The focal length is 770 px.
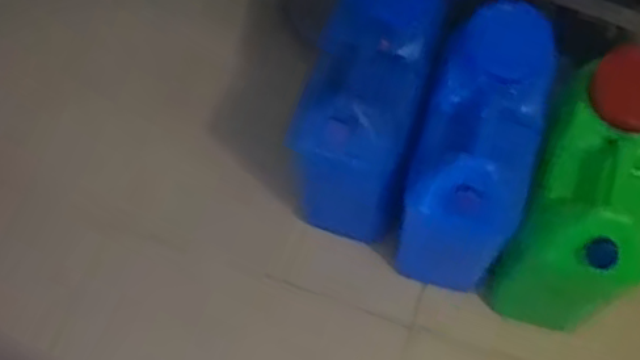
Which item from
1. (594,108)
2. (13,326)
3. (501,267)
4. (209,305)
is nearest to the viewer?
(594,108)

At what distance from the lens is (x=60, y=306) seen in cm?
145.2

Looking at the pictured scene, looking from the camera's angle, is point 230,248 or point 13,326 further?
point 230,248

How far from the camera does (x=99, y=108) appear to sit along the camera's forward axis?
1485mm

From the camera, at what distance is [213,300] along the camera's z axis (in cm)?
155.1

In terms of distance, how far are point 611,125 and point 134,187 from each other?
0.898m

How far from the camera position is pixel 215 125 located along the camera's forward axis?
153.2cm

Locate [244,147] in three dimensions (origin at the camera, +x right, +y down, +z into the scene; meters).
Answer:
(-0.151, -0.063, 1.552)

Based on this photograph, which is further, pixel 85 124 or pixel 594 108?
pixel 85 124

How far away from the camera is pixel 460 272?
136.1 cm

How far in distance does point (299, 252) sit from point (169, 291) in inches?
10.74

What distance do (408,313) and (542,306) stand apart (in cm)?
36.3

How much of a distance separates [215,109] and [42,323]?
523 millimetres

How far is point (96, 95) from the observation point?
58.32 inches

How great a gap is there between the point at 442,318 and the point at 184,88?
67.0 cm

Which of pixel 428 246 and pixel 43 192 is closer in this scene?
pixel 428 246

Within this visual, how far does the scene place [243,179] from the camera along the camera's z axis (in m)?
1.562

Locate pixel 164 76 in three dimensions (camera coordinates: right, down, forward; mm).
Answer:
(-299, -197, 1503)

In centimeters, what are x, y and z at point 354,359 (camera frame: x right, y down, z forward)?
(7.0, 36.2, 152.1)

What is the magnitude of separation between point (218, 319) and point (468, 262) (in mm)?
537

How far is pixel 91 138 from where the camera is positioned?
1484 mm

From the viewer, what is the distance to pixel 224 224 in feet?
5.128

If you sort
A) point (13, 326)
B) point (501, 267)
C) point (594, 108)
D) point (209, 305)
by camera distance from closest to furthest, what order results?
point (594, 108)
point (501, 267)
point (13, 326)
point (209, 305)
